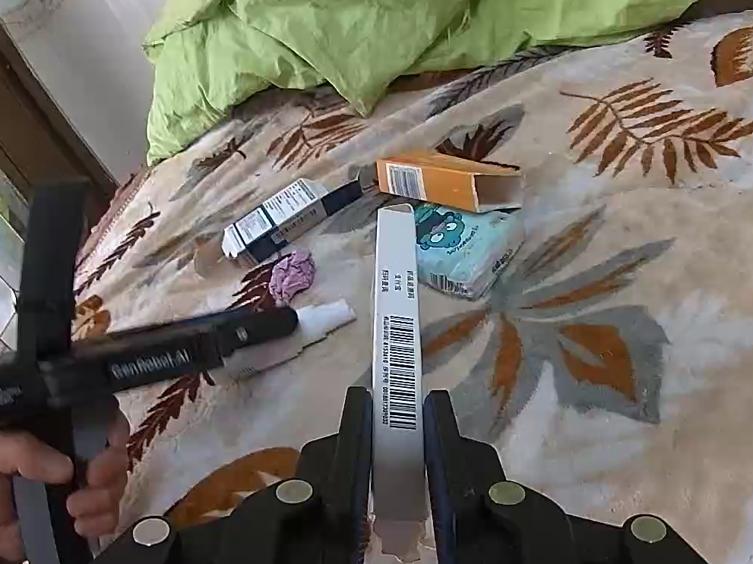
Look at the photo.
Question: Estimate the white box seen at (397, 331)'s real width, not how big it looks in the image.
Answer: roughly 13 mm

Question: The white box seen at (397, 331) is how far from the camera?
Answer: roughly 130 mm

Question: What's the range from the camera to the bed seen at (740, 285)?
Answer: roughly 180 mm

